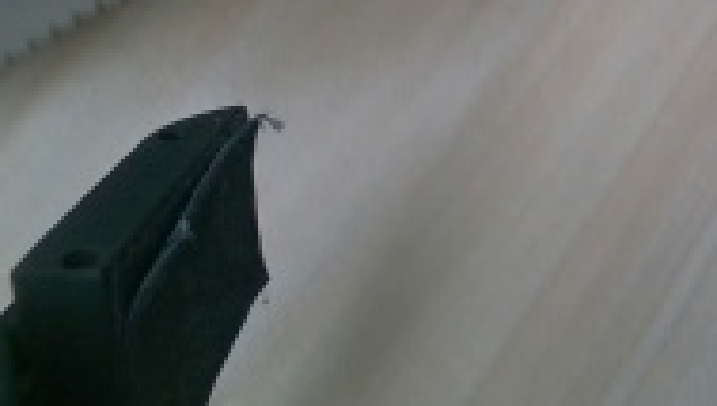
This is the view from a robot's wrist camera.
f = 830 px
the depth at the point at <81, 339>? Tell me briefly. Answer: About 69 millimetres from the camera.
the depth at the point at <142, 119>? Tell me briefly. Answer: About 169 millimetres from the camera.
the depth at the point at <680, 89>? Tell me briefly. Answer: About 167 millimetres from the camera.
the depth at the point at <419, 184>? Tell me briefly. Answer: About 167 millimetres from the camera.
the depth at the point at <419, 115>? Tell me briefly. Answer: About 168 millimetres from the camera.
